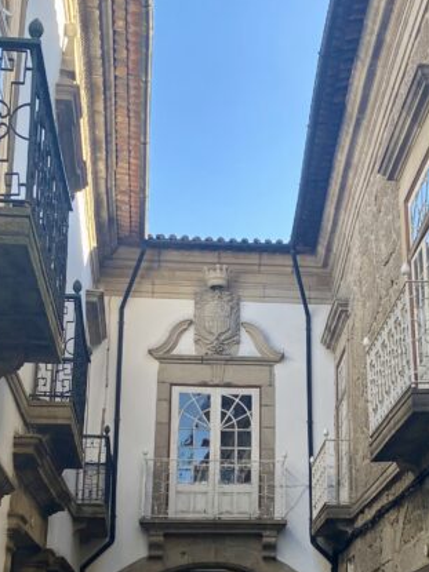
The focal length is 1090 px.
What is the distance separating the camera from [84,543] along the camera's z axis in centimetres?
1312

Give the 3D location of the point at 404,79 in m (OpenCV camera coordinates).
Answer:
(1.66, -1.79, 9.54)

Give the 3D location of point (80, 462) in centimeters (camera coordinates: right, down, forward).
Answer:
(-120, 160, 990)

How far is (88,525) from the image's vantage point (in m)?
12.6

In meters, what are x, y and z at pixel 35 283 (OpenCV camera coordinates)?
(-0.87, -0.01, 5.45)

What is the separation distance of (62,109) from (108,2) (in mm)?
1919

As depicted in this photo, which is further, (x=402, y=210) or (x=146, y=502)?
(x=146, y=502)

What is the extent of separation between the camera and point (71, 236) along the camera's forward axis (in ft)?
35.5

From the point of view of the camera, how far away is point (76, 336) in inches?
359

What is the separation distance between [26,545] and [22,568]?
2.13 ft

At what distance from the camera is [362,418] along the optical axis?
11.4m

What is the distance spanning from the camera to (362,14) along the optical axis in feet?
35.5

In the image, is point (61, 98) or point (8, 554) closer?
point (8, 554)

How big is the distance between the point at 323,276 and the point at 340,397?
81.6 inches

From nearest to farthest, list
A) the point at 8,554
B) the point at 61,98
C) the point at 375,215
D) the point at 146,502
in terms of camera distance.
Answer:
the point at 8,554, the point at 61,98, the point at 375,215, the point at 146,502

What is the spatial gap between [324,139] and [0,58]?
805 centimetres

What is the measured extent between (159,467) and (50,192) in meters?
8.04

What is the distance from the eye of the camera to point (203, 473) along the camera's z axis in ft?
45.5

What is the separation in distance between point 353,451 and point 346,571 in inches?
60.5

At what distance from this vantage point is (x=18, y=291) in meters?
5.62

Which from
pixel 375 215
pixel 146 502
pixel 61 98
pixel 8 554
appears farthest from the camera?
pixel 146 502

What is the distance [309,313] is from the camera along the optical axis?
48.1ft

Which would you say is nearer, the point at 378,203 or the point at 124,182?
the point at 378,203
